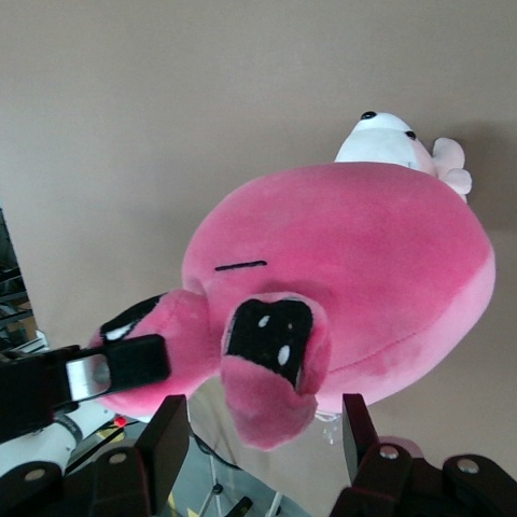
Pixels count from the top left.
Question: If you counted objects on each side of the photo's vertical midline, which side's count, right or left, would include the pink toy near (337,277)? Format: JSON
Answer: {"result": "right"}

Question: Does dragging the pink toy rightward take it away from the middle of the image? Format: JSON
Answer: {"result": "yes"}

